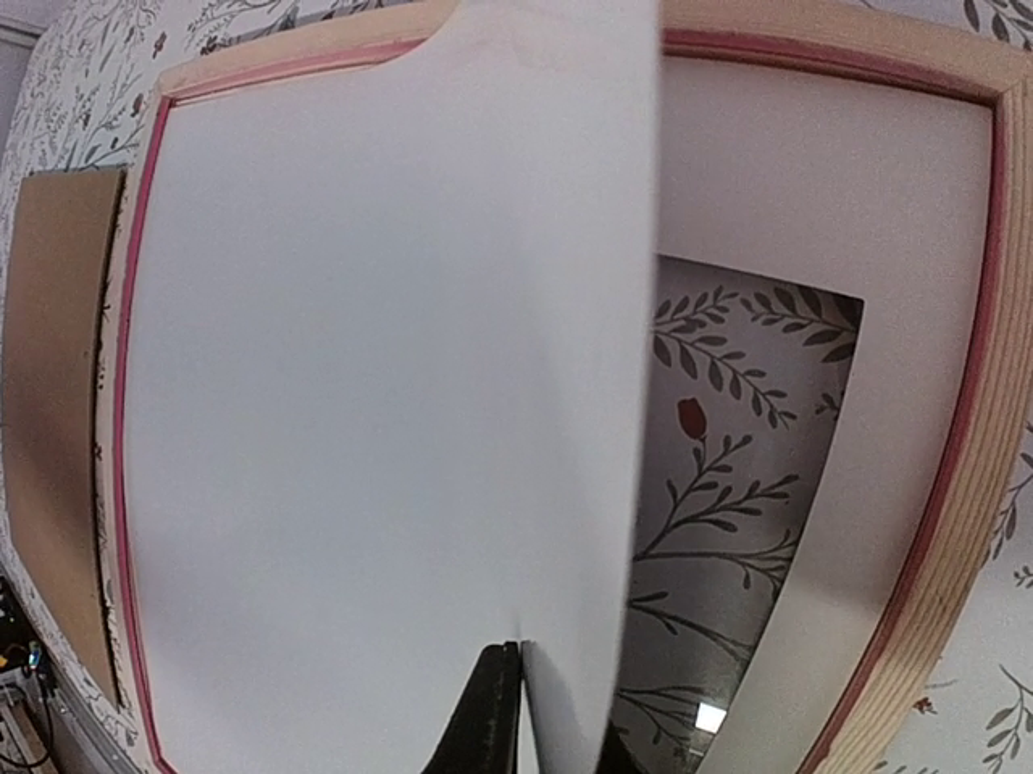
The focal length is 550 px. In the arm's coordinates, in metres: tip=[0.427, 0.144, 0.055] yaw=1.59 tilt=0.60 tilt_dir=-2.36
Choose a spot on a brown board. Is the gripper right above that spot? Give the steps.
Brown board: at (66, 210)
Where the gripper would land: (600, 583)
Error right in the image ≈ -0.384 m
Error up in the image ≈ 0.184 m
Image right, in the arm's axes = (cos(yaw), sin(yaw)) = (cos(1.59), sin(1.59)) = (-0.019, 1.000)
Image up, in the arm's axes = (-sin(yaw), cos(yaw)) = (-1.000, -0.019)
Move = error right × image right + error up × image up = -0.384 × (-0.019, 1.000) + 0.184 × (-1.000, -0.019) = (-0.177, -0.387) m
Target = tip + move = (0.427, 0.144) + (-0.177, -0.387) = (0.250, -0.243) m
Distance to move = √((-0.177)² + (-0.387)²) = 0.426 m
Lined up (within 0.02 m)? 0.426 ≥ 0.02, so no
